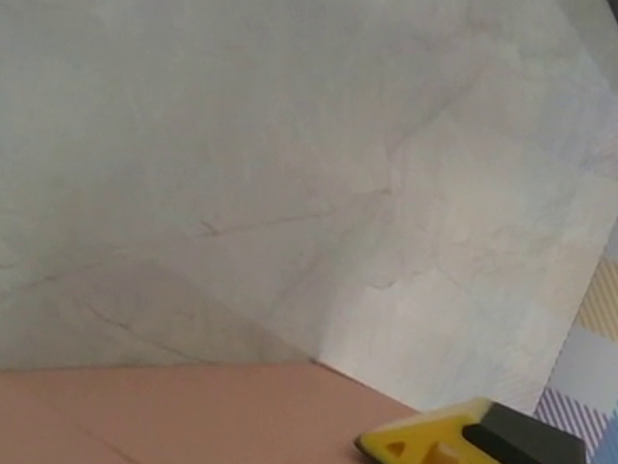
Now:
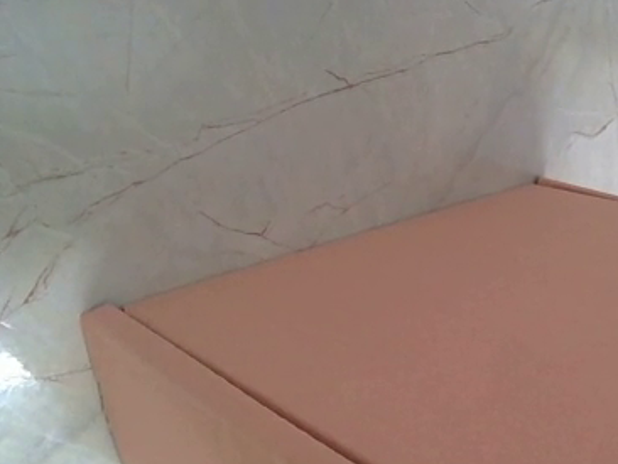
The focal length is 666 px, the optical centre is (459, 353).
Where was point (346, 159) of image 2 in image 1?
[200, 281]
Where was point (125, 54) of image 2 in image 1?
[71, 194]
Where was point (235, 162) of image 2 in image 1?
[122, 273]
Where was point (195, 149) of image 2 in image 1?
[97, 261]
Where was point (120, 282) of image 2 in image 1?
[14, 347]
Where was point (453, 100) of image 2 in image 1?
[285, 251]
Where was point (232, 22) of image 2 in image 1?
[147, 183]
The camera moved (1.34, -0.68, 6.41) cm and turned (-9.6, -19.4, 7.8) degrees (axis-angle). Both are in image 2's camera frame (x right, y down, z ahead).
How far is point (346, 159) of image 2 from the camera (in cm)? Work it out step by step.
In image 1: (200, 281)
Lens distortion: small
Without the rotation = (200, 281) rotated by (9.6, 19.4, -7.8) degrees = (419, 193)
Shift in x = 419 - 346 = 73 px
Pixels from centre = 419 - 459 = -40 px
Depth = (focal length * move right - pixels from centre * move ahead) / shift = (666 * 1.34 - (-40) * 6.41) / 73 = (892.44 - (-256.4)) / 73 = 1148.84 / 73 = 15.7 cm
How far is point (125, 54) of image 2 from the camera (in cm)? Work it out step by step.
In image 1: (71, 194)
Lens distortion: small
Without the rotation = (71, 194) rotated by (9.6, 19.4, -7.8) degrees = (298, 135)
Shift in x = 298 - 125 = 173 px
Pixels from centre = 298 - 459 = -161 px
Depth = (focal length * move right - pixels from centre * move ahead) / shift = (666 * 1.34 - (-161) * 6.41) / 173 = (892.44 - (-1032.01)) / 173 = 1924.45 / 173 = 11.1 cm
